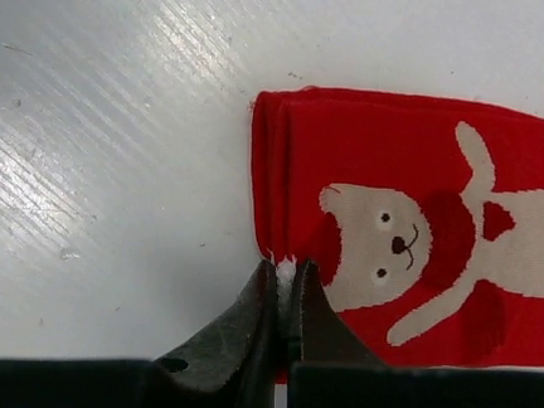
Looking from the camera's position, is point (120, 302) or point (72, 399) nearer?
point (72, 399)

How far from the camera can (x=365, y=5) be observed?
0.15 meters

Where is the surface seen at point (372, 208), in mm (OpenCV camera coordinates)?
(30, 1, 148)

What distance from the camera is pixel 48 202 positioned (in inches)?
5.54

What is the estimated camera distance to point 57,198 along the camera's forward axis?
0.462 ft

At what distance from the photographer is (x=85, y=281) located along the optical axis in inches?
5.64

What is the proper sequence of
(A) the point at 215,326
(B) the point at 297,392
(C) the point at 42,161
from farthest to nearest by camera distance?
1. (C) the point at 42,161
2. (A) the point at 215,326
3. (B) the point at 297,392

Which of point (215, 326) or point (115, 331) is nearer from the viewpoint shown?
point (215, 326)

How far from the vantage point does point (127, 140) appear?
0.14 m

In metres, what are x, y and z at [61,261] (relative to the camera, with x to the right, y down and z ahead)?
(-0.059, 0.016, 0.142)

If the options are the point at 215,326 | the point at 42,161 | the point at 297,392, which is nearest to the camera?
the point at 297,392

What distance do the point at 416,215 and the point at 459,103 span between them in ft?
0.13

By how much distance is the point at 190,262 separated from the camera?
0.485 ft

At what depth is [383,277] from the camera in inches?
5.96

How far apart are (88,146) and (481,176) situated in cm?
11.8

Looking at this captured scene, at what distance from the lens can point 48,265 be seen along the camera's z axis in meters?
0.14

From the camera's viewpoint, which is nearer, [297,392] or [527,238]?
[297,392]

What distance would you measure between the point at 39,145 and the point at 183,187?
40 millimetres

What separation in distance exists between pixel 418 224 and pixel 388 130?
0.101 feet

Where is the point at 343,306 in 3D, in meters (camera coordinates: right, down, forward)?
(0.022, 0.032, 0.151)

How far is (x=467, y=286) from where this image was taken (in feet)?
0.51

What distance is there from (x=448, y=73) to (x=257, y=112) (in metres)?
0.07
